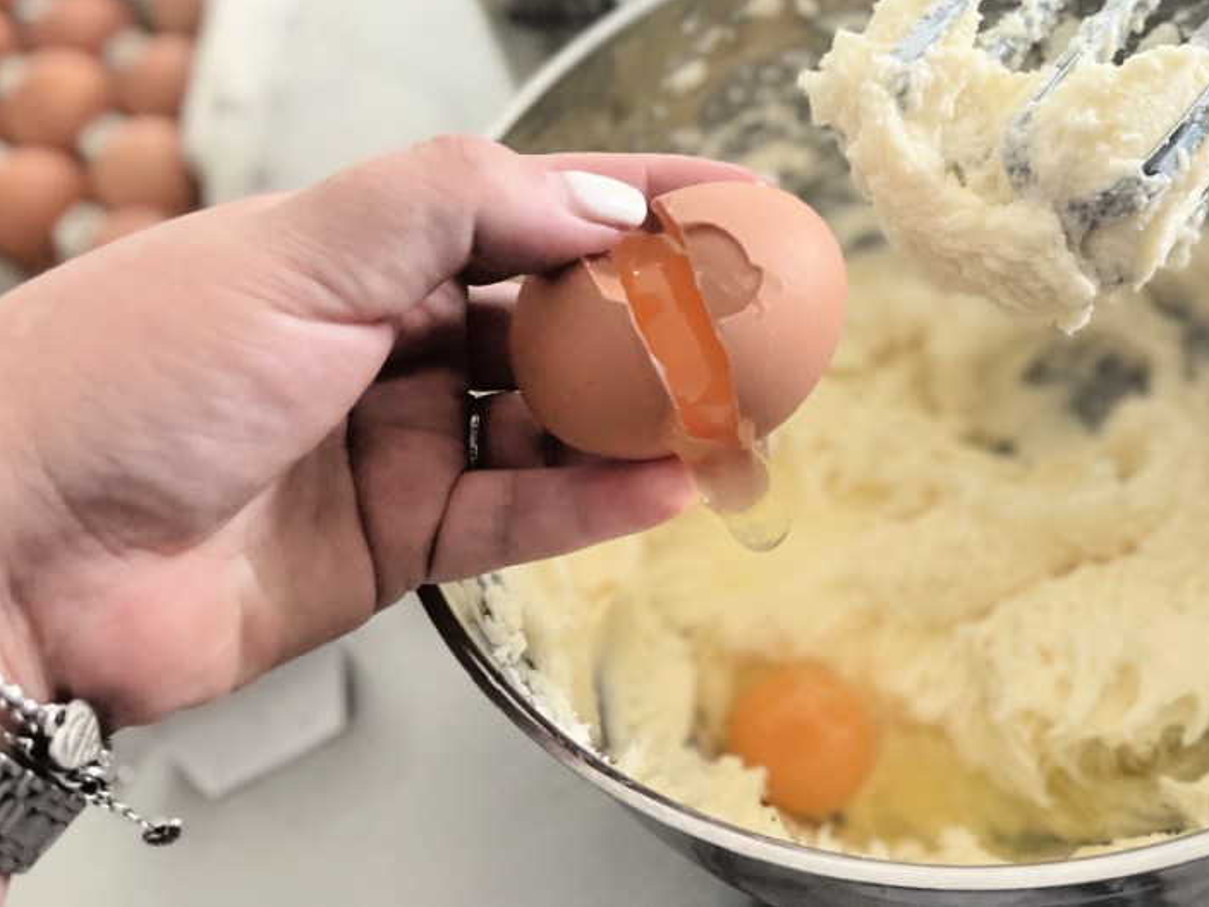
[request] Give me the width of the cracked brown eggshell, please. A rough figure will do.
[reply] 4 centimeters
